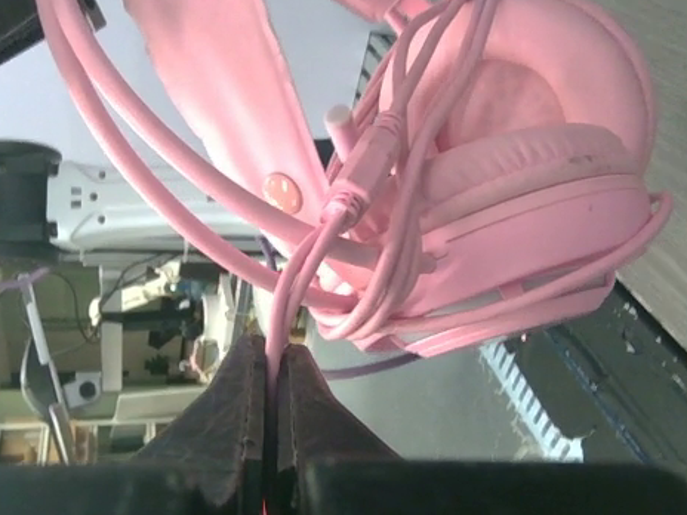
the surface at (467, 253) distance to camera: 17.2 centimeters
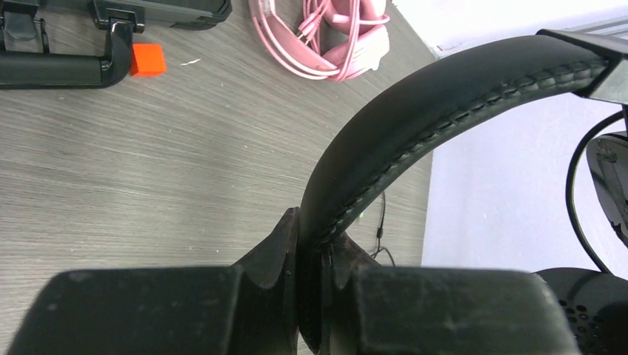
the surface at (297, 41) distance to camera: 39.8 centimeters
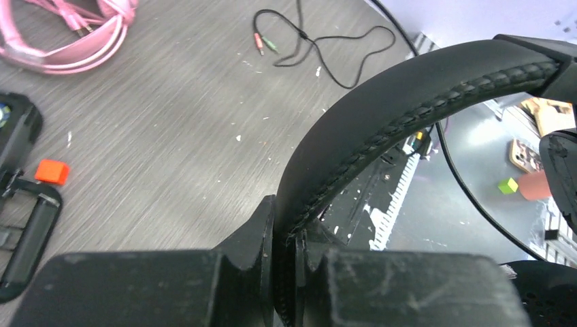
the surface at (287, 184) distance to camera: 9.3 centimeters
